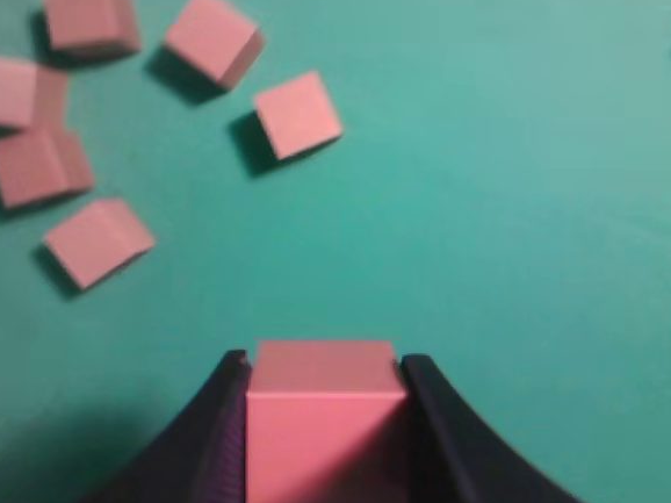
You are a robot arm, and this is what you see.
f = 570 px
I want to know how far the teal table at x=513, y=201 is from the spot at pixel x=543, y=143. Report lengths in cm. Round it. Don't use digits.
three centimetres
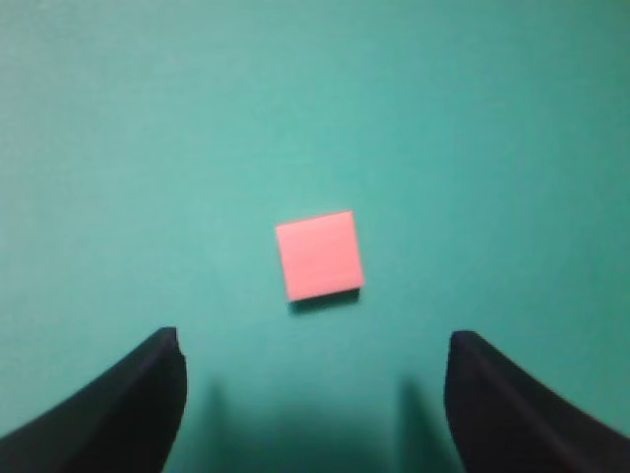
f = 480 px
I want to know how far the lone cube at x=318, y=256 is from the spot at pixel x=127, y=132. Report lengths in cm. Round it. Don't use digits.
ten centimetres
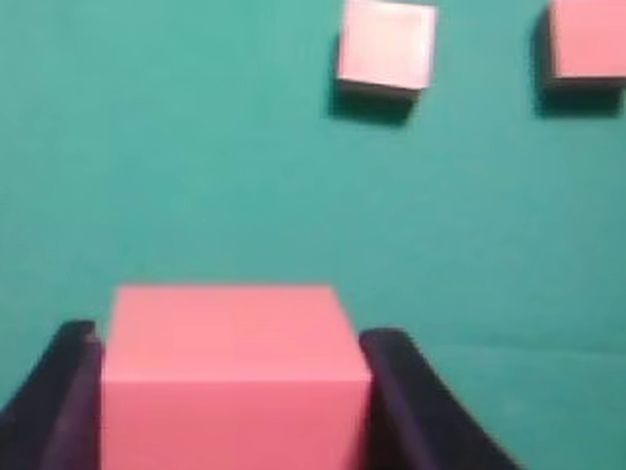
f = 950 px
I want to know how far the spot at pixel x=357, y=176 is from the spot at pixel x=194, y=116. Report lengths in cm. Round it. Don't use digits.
seven centimetres
